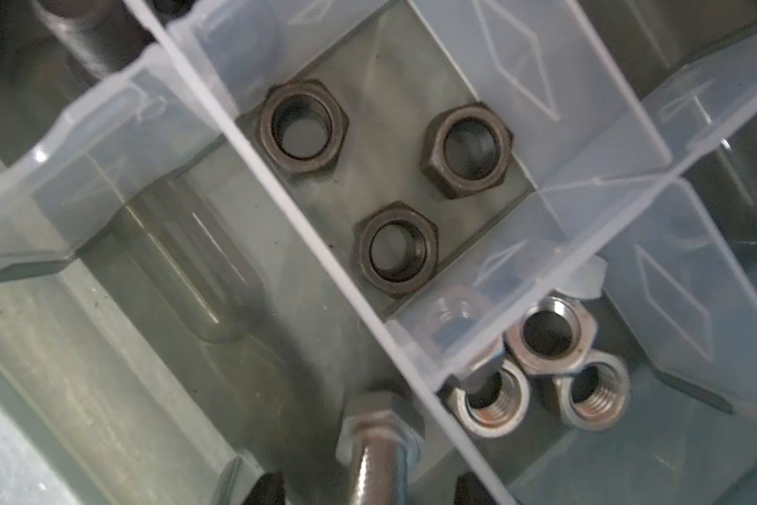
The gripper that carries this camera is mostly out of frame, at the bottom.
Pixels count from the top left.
Prompt: What left-right and up-down translation of the end effector aligns it with the silver nut located at (551, 337), leaving depth alone (meters)? A rough figure will do.
Response: Right: 0.06 meters, then up: 0.01 meters.

Prompt: camera to the silver nut located at (551, 337) distance pls
(Unit: meters) A rough figure will do.
Response: 0.13 meters.

